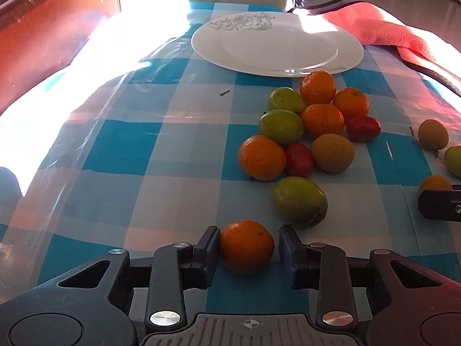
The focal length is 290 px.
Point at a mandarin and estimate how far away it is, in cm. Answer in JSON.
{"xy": [247, 246], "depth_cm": 13.8}
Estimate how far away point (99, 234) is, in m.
0.170
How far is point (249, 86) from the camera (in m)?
0.276
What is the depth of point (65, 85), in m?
0.284
